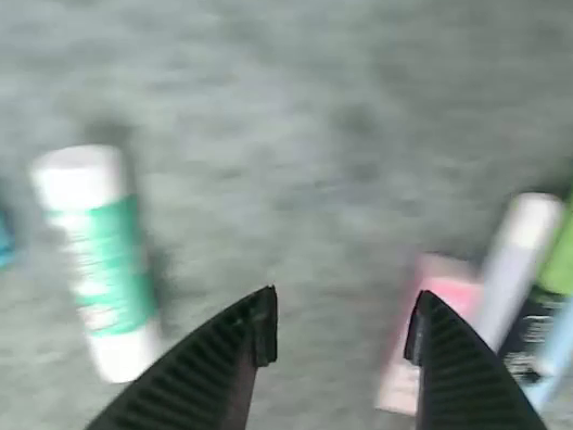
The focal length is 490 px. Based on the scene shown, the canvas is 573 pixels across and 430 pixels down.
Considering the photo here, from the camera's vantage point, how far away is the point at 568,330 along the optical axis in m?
0.158

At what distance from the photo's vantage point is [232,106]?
0.478 ft

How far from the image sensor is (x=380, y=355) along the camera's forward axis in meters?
0.183

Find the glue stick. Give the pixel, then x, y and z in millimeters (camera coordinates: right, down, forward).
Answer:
(99, 255), at (-59, 13, 159)

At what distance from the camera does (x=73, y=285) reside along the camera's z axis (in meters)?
0.181

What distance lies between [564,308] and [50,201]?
0.169 metres

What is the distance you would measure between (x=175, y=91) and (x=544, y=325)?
14.0 centimetres

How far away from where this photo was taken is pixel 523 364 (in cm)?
16.8

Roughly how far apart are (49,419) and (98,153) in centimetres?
13.0

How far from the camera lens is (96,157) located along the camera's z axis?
15.5 cm

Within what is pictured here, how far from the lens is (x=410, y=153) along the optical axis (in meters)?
0.146

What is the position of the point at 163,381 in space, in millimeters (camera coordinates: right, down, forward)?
(-23, 32, 95)

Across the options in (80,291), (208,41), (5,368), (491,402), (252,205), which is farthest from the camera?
(5,368)

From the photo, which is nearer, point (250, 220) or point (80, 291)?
point (250, 220)

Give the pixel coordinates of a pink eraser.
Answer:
(400, 386)

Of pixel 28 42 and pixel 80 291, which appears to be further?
pixel 80 291

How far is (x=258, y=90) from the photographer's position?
143mm

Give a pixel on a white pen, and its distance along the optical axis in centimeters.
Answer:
(517, 261), 15.6 centimeters

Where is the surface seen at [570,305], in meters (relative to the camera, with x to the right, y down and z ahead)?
(0.092, 0.029, 0.152)

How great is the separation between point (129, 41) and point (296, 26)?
4.7 cm
